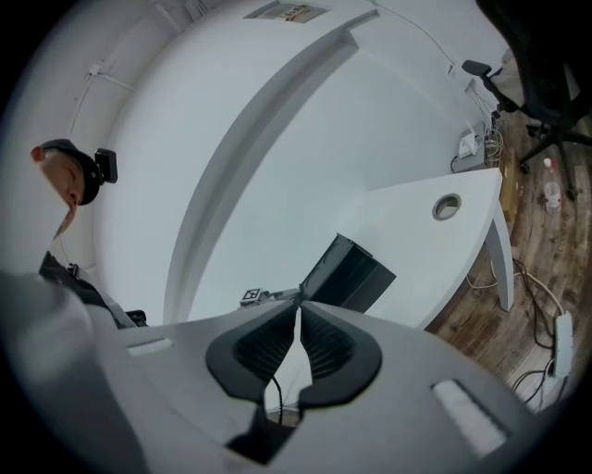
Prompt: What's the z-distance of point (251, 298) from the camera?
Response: The camera is 0.39 meters from point (251, 298).

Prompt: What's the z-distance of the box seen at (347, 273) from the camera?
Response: The camera is 0.36 meters from the box seen at (347, 273).

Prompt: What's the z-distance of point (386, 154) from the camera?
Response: The camera is 0.63 meters from point (386, 154).

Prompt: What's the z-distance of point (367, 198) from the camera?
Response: The camera is 0.59 meters from point (367, 198).

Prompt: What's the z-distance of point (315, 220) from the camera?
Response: The camera is 0.71 meters from point (315, 220).

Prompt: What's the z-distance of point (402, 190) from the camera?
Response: The camera is 0.37 meters from point (402, 190).

